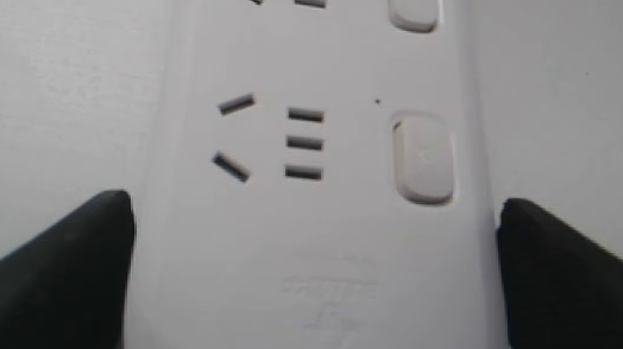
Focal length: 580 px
- How far is it from the fingertips to the power strip @ (315, 281)?
- 3 centimeters.
